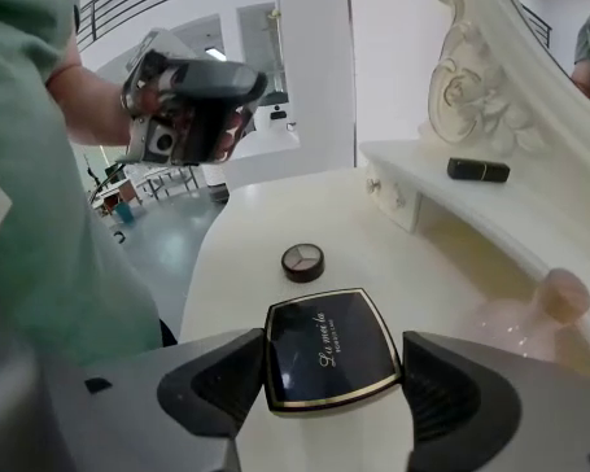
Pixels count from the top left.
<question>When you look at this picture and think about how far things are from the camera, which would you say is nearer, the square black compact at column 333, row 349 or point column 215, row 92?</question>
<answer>The square black compact at column 333, row 349 sits closer.</answer>
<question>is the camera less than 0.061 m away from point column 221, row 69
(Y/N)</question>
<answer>N</answer>
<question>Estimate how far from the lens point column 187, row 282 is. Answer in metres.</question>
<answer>Close to 1.63 m.</answer>
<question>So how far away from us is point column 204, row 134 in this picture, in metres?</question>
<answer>0.18 m, roughly.</answer>
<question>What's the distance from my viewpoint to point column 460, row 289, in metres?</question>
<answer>Roughly 0.16 m.</answer>
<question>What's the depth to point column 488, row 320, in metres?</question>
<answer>Close to 0.12 m.</answer>
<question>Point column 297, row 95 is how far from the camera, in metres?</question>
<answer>0.68 m, roughly.</answer>
